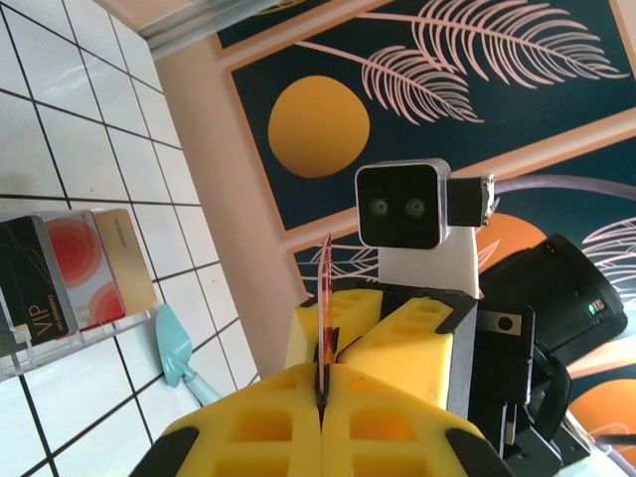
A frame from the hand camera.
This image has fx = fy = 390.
the surface at (477, 399) z distance from camera ... 17.1 cm
Euclidean the surface at (596, 431)–the surface at (51, 414) ... 79.5 cm
distance from camera to the surface at (51, 305) ... 26.1 cm
more distant of the surface at (51, 414) / the surface at (213, 65) ... the surface at (213, 65)
line length the surface at (213, 65) to the surface at (384, 53) ... 30.9 cm
camera-to-surface at (504, 128) distance ... 64.8 cm
the surface at (596, 431) camera distance ... 66.2 cm
the surface at (384, 53) depth estimate ... 67.3 cm
